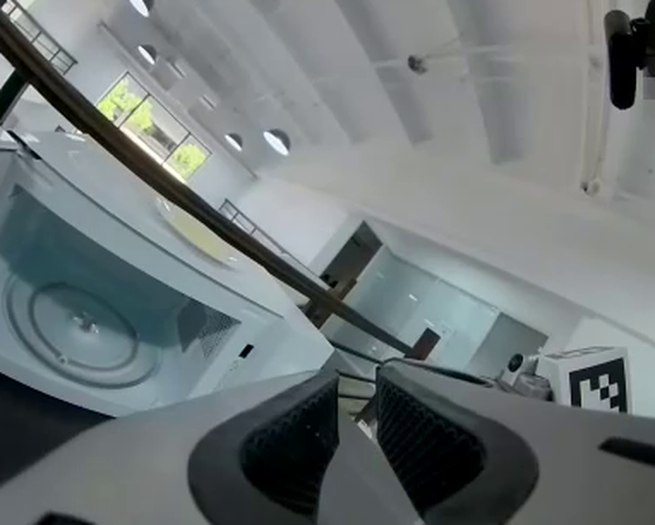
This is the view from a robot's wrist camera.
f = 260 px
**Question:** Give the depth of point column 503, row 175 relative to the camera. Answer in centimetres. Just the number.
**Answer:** 283.0

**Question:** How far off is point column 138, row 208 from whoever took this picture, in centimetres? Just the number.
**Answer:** 26.5

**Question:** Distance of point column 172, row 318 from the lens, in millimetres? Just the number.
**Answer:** 479

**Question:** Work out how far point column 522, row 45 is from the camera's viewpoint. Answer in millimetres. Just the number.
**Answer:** 1484

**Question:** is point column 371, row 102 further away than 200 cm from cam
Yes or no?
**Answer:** Yes.

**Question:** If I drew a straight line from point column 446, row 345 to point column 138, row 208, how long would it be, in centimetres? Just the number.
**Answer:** 478.9

